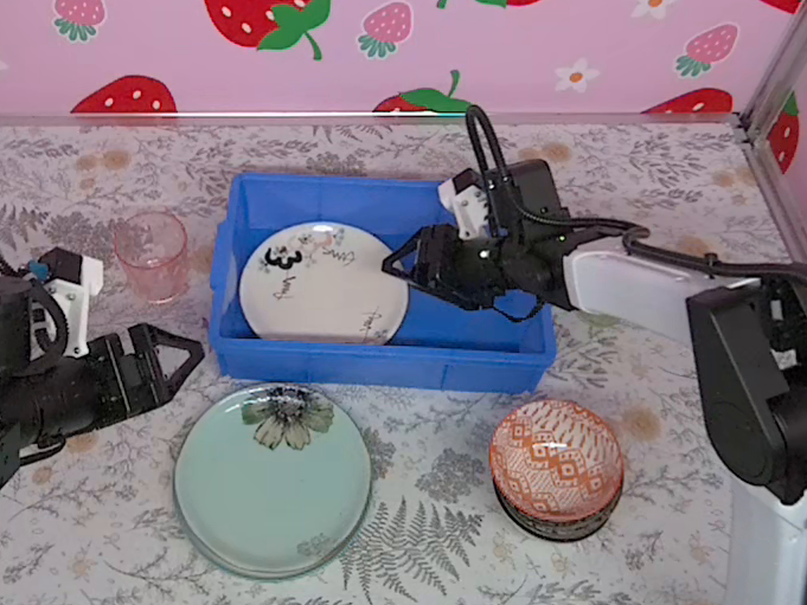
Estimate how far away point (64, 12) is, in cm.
114.0
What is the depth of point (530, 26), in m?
1.158
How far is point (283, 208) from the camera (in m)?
1.085
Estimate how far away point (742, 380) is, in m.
0.548
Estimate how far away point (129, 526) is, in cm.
87.9
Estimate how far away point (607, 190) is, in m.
1.165
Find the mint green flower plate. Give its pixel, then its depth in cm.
(270, 482), 89.3 cm
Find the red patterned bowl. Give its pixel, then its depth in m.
(558, 464), 0.839 m
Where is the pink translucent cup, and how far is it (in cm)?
(154, 255), 108.9 cm
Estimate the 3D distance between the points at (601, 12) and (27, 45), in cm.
77.4
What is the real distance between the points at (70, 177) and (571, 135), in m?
0.704
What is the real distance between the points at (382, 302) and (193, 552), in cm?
34.6
